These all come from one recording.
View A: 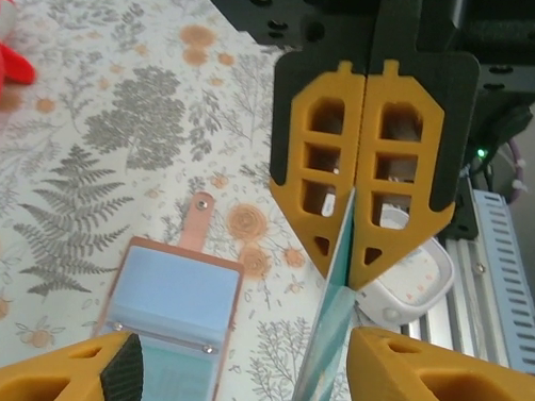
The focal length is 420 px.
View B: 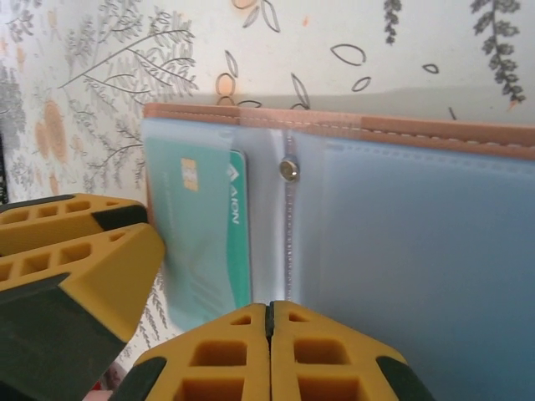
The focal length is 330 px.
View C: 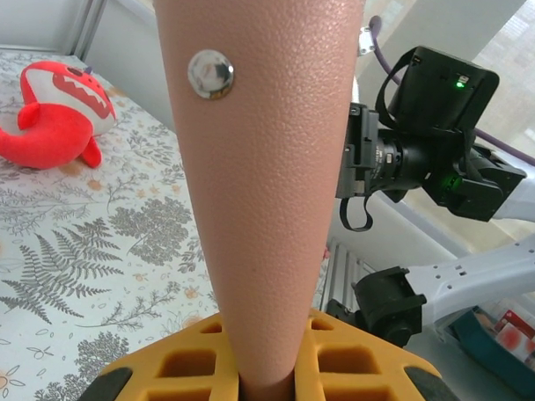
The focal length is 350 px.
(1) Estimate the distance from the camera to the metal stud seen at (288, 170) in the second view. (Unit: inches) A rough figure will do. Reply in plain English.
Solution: Somewhere near 4 inches.
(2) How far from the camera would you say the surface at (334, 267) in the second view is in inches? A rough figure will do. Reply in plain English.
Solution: The depth is 3 inches.
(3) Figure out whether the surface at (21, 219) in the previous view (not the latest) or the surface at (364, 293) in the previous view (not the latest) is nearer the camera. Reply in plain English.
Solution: That would be the surface at (364, 293) in the previous view (not the latest).
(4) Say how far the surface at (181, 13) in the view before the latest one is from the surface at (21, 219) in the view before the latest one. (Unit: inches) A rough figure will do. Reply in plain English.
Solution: Straight line: 4 inches.
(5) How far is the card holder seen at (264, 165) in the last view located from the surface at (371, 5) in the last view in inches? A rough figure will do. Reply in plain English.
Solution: The distance is about 30 inches.
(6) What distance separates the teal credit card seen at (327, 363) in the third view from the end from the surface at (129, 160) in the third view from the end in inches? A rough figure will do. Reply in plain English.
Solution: Somewhere around 14 inches.
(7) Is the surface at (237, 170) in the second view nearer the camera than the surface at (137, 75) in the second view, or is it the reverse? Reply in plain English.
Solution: The surface at (237, 170) in the second view is nearer.
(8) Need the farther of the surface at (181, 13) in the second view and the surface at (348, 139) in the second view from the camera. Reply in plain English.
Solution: The surface at (181, 13) in the second view sits farther back.
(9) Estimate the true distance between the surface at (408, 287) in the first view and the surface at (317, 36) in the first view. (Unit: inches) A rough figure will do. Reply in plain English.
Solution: It comes to 11 inches.
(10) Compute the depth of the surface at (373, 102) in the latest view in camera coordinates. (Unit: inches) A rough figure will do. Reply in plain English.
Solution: Approximately 27 inches.
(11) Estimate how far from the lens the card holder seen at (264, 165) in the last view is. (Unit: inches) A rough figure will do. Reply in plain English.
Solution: Maybe 2 inches.
